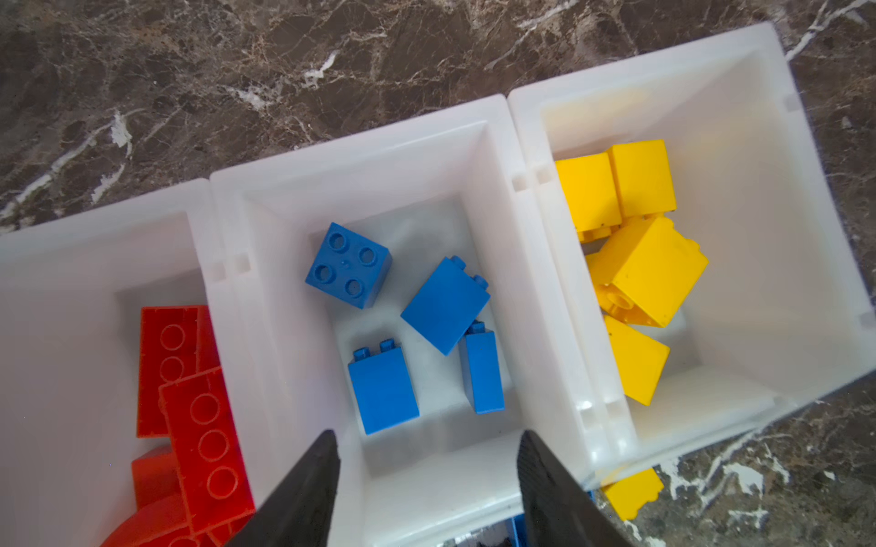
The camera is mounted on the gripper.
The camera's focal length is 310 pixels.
> What's the remaining forward stroke to the small blue plastic brick at (351,265)? In inches, please. Round it.
Roughly 3 in ahead of the tips.
> Q: lateral offset of the small yellow lego at (649,265) from the end effector's fingertips. In inches, please. Round it.
Close to 4 in right.
> how far r the fingers from the red lego at (211,472)
In inches, please. Round it.
The red lego at (211,472) is 5 in away.
> Is the closest approach of the TCP's axis to the small blue plastic brick at (351,265) within 0.9 in? Answer yes or no.
no
> Does the robot need to move its hand up or down, as its camera sees things, to point at the small yellow lego at (649,265)?
Up, in the image.
